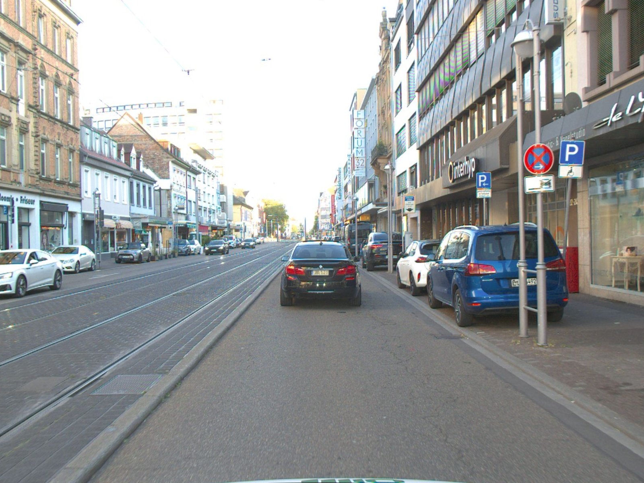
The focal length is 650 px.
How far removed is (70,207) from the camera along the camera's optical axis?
43815 millimetres

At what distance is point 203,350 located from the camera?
28.2ft

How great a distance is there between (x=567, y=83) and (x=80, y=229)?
122ft

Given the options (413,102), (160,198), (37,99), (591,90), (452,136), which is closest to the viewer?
(591,90)

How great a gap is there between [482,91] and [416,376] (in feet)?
64.6

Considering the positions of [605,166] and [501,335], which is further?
[605,166]

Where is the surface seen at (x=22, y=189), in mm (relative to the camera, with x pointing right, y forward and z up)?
(-16512, 35747, 2710)

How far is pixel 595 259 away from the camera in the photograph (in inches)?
621

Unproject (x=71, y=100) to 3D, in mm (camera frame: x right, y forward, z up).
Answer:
(-17398, 44898, 9326)

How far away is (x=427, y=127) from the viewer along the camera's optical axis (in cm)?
3678

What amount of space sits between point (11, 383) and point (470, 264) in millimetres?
7375

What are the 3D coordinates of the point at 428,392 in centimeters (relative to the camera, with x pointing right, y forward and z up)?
(108, 666, -147)

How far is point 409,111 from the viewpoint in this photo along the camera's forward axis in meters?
44.0

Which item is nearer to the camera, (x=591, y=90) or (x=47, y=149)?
(x=591, y=90)

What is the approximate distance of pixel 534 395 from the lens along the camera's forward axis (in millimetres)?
6600

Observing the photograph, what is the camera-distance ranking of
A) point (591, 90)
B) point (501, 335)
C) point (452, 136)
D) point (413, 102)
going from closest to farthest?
1. point (501, 335)
2. point (591, 90)
3. point (452, 136)
4. point (413, 102)

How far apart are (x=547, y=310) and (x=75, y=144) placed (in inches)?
1582

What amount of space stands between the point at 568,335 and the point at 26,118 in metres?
35.2

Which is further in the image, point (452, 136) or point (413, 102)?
point (413, 102)

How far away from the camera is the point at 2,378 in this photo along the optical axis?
7.12 m

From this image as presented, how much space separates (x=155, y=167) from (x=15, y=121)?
134 ft

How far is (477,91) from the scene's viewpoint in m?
25.6

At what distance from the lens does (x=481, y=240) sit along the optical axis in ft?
36.7
